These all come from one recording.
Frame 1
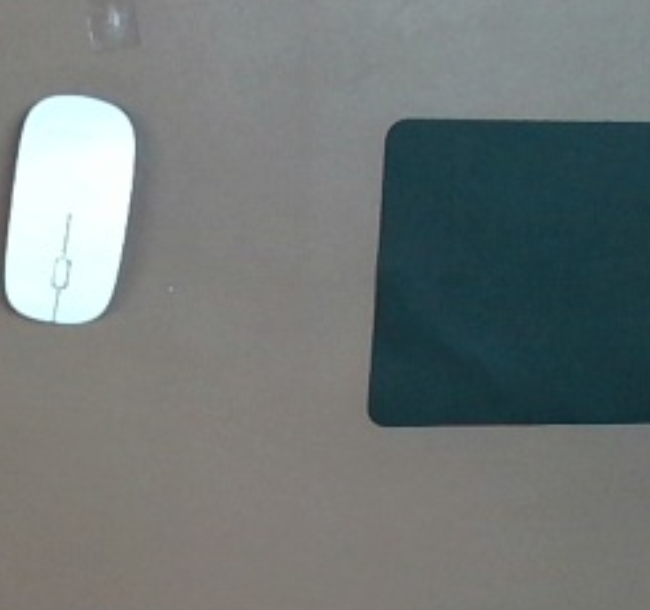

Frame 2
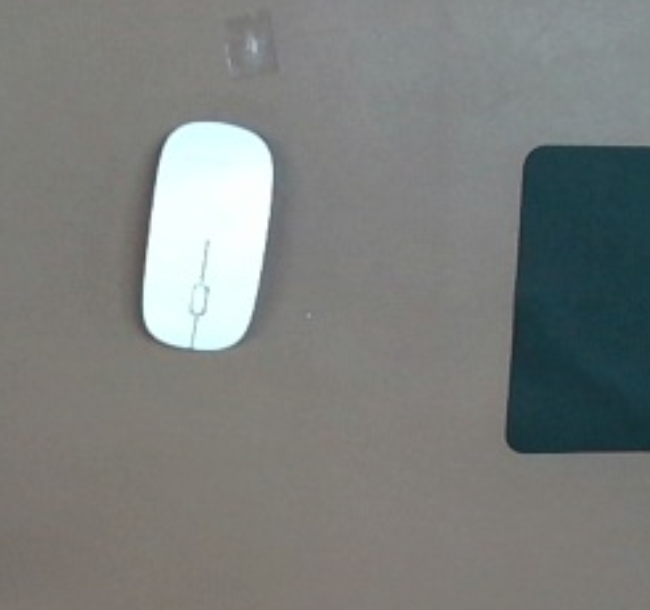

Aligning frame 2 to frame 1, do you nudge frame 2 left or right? left
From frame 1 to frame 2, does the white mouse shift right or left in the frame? right
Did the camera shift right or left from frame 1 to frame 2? left
